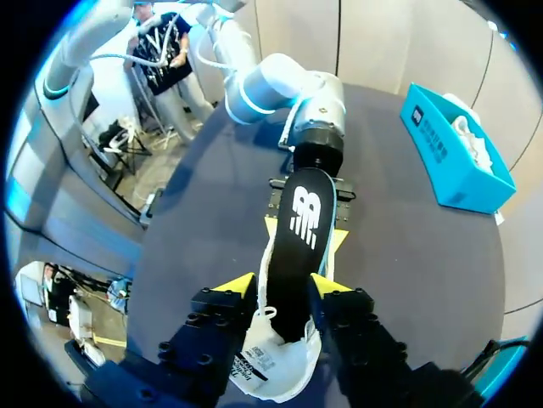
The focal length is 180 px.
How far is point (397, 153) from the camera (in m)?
0.373
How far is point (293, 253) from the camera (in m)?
0.182
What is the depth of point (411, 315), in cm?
20.2
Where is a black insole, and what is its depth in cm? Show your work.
Position in the image: (306, 216)
Edge pixels: (273, 250), (325, 259)
Size in the image = √((325 − 273)² + (259 − 250)²) = 53 px
Real size ≈ 5.6 cm
Distance from the camera = focal length × real size ÷ size in the image = 180 × 5.6 ÷ 53 = 19.0 cm
